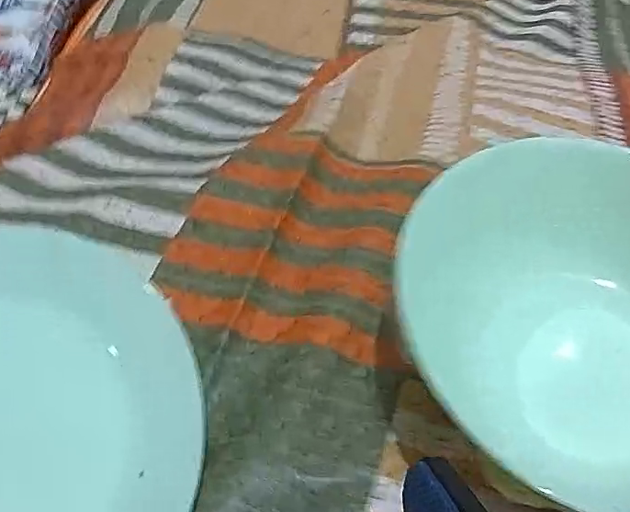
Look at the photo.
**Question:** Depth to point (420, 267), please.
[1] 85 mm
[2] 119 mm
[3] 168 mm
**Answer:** [3]

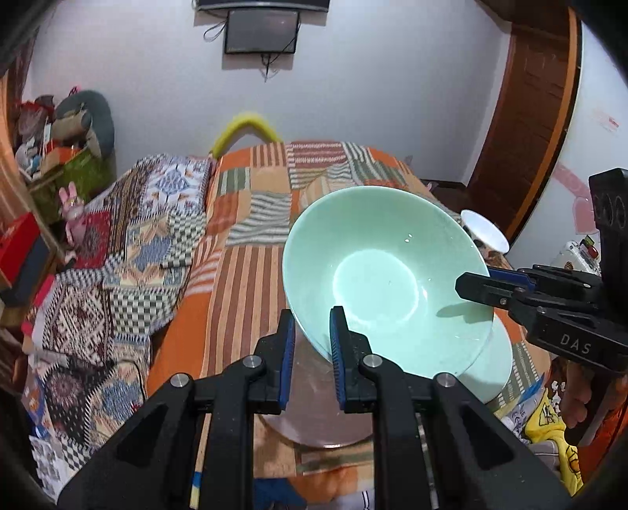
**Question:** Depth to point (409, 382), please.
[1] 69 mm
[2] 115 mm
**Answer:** [1]

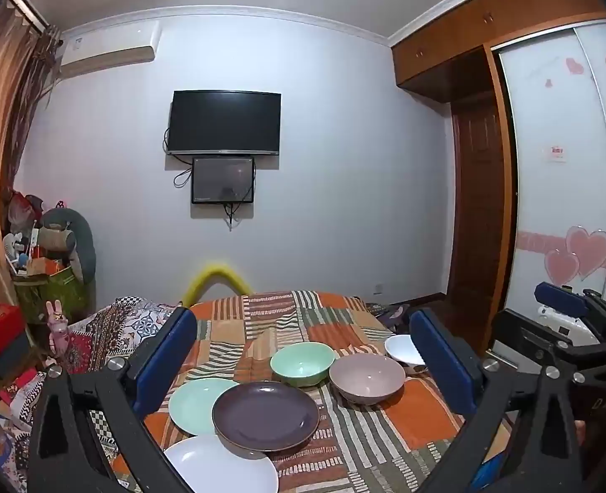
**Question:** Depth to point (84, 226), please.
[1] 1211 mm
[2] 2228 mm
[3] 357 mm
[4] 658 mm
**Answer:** [1]

